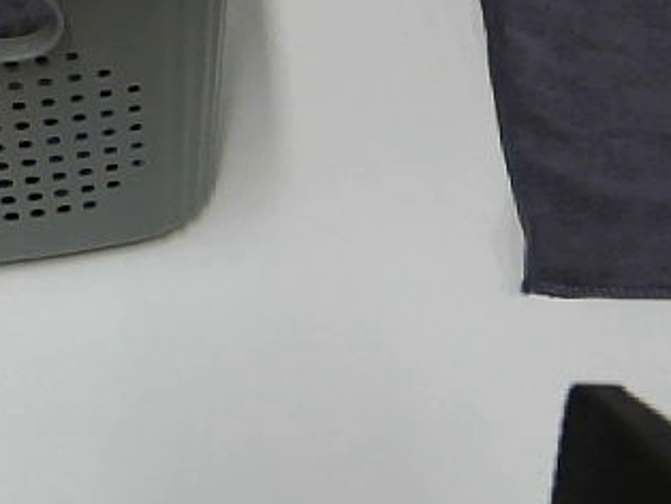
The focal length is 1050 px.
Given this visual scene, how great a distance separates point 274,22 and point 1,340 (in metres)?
0.234

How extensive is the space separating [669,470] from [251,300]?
0.348 meters

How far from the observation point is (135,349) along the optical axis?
42.2 cm

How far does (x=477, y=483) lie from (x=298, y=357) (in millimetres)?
83

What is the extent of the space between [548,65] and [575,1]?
6.0 cm

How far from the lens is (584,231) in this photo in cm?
48.3

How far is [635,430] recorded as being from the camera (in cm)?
10.9

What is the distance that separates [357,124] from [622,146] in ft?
0.415

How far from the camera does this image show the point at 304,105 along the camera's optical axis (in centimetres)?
51.9

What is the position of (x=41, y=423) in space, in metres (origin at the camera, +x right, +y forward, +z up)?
(-0.112, 0.398, -0.065)

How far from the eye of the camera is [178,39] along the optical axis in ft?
1.184

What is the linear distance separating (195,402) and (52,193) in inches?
3.89

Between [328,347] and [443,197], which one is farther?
[443,197]

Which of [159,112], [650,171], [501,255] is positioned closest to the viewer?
[159,112]

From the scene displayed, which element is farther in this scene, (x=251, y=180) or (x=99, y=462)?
(x=251, y=180)

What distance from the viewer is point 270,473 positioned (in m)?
0.395

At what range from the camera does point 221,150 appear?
19.45 inches

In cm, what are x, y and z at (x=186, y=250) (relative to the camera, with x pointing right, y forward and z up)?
(-6.5, 45.6, 0.0)

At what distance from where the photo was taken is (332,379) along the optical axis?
423 mm

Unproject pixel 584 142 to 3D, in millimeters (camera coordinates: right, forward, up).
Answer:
(119, 519, 53)

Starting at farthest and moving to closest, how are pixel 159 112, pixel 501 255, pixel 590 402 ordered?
pixel 501 255 > pixel 159 112 > pixel 590 402

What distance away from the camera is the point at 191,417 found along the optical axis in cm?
40.6
